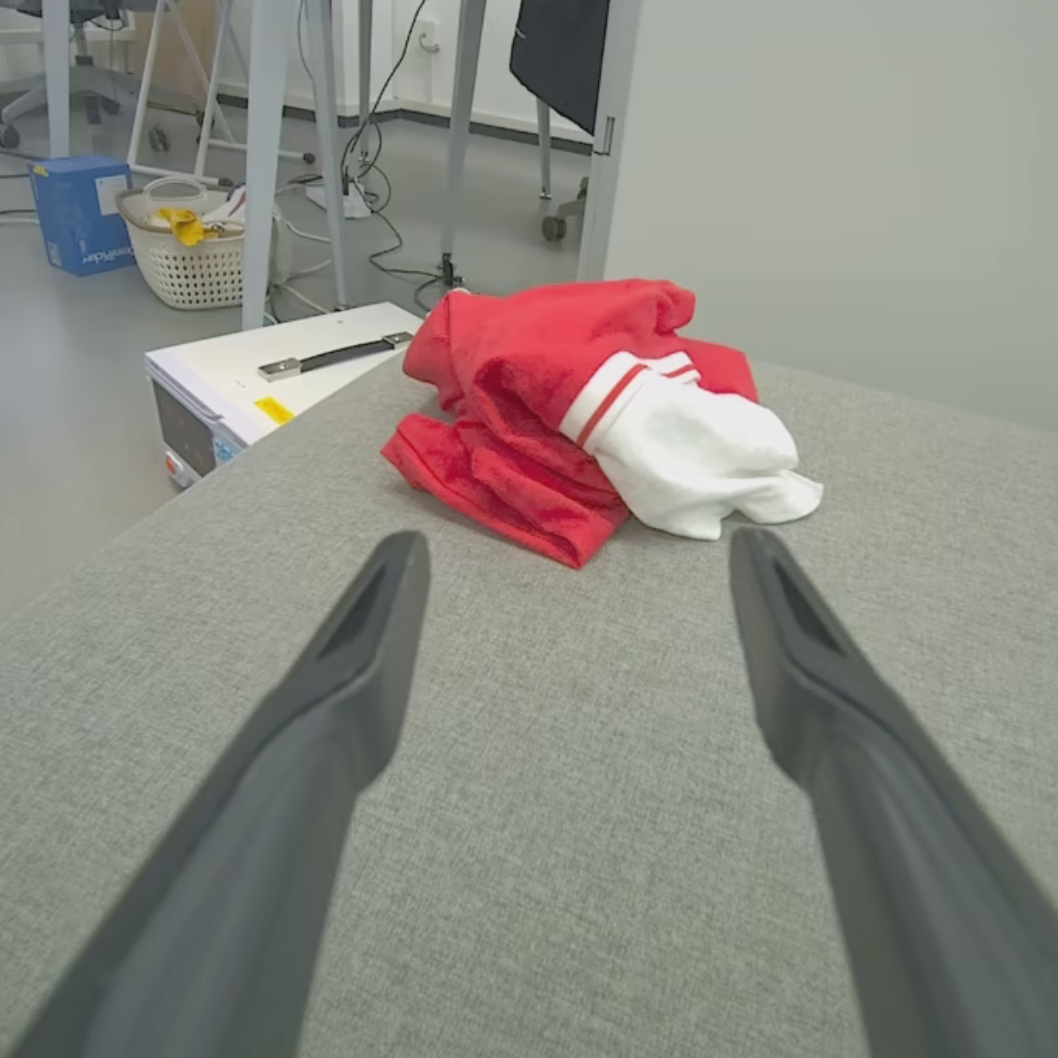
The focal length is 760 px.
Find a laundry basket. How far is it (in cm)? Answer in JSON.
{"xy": [188, 270], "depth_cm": 116.4}
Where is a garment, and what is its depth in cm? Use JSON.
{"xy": [608, 414], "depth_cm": 26.9}
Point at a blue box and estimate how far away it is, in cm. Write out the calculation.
Pixel: (78, 182)
Opposite edges: (77, 157), (92, 272)
Apparent size = √((92 − 77)² + (272 − 157)²) = 116 px
Real size ≈ 18.4 cm
Depth = focal length × real size ÷ apparent size = 760 × 18.4 ÷ 116 = 120.6 cm
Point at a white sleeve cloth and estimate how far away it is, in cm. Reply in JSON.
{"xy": [691, 445], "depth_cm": 28.9}
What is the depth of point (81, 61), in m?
2.036
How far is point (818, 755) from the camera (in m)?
0.080
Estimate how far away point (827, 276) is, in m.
0.646
